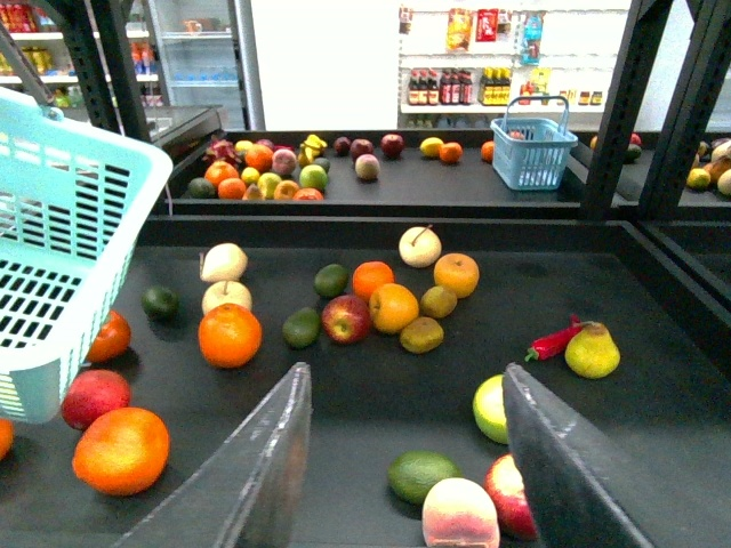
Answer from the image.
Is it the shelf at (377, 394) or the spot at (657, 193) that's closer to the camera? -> the shelf at (377, 394)
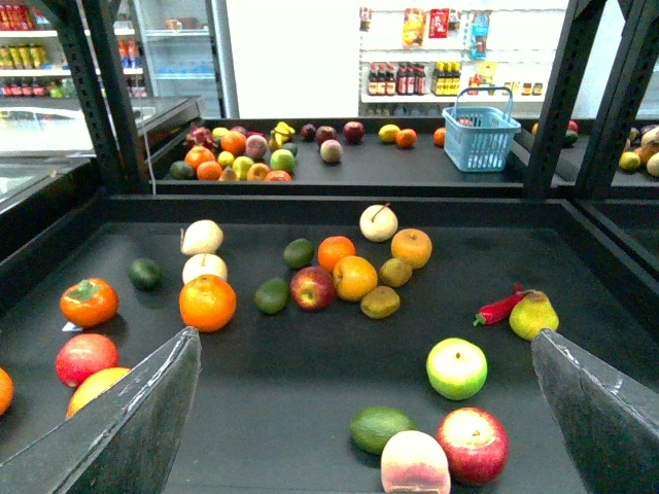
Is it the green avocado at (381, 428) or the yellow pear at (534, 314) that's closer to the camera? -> the green avocado
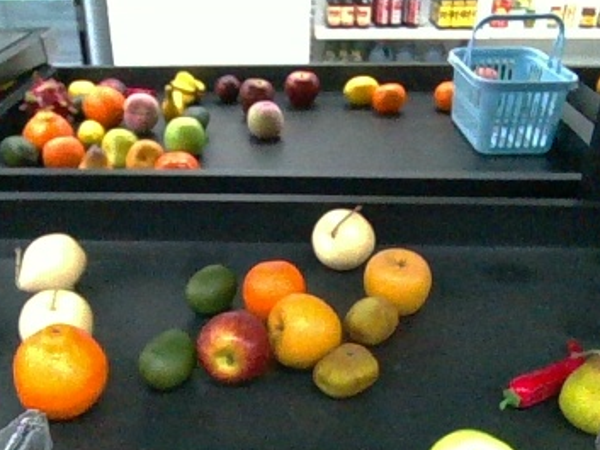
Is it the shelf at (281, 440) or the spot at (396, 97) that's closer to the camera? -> the shelf at (281, 440)
